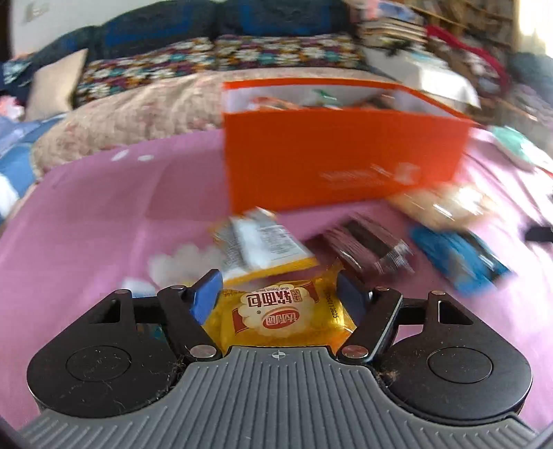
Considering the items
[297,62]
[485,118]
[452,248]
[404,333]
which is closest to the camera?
[404,333]

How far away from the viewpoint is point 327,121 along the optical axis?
0.204m

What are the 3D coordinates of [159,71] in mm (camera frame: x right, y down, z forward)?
(-547, -649, 920)

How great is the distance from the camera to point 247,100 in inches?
13.10

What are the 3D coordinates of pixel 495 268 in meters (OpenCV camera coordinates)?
(0.189, 0.045, 0.168)

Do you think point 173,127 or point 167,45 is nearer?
point 173,127

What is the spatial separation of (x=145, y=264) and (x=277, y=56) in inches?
44.21

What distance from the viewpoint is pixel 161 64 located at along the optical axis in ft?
3.061

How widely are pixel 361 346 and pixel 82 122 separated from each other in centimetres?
95.7

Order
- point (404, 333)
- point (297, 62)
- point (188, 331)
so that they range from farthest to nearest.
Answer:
1. point (297, 62)
2. point (404, 333)
3. point (188, 331)

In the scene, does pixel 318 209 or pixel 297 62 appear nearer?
pixel 318 209

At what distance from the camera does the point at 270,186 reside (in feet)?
0.774

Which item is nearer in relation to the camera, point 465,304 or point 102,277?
point 465,304

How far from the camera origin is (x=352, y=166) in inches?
9.38

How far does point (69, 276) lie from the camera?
0.618 ft

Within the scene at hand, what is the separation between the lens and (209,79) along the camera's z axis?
2.745 feet

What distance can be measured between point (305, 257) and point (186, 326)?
0.420 feet

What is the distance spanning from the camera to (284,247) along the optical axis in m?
0.196

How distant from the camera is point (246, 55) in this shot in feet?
3.297

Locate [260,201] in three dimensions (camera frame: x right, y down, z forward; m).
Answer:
(-0.021, -0.015, 0.244)

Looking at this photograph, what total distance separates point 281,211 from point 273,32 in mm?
1341

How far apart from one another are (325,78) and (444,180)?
218mm
